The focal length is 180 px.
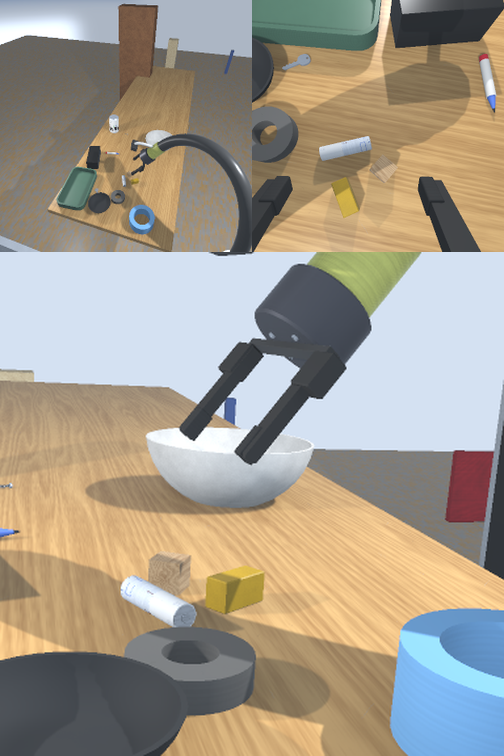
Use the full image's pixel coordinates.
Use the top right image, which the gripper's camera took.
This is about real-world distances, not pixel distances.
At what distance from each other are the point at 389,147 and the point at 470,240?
0.17m

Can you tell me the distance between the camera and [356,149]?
0.23 m

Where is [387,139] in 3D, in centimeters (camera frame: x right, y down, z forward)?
(1.3, 1.9, 24.7)

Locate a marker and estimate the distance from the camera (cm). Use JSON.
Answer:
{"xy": [488, 79], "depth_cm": 26.9}

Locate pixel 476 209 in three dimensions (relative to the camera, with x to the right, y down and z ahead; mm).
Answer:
(124, 105, 224)

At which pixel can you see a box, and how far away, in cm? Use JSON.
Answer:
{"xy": [444, 7], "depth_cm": 24.4}

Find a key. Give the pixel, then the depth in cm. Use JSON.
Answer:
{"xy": [300, 61], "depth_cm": 27.7}

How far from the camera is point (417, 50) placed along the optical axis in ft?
0.97

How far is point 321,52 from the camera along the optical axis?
0.29 metres

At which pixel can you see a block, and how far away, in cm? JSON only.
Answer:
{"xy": [345, 197], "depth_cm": 20.0}

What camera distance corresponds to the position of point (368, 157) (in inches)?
9.39

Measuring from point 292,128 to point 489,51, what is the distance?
31.8 cm

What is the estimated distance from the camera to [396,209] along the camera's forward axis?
0.22 meters

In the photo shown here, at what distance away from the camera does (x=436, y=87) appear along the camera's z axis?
27.6cm

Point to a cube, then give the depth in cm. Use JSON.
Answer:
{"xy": [383, 169], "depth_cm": 21.1}

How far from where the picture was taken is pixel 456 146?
248 mm

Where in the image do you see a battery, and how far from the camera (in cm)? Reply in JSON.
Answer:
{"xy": [345, 148], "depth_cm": 22.3}

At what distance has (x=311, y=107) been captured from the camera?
0.26 meters
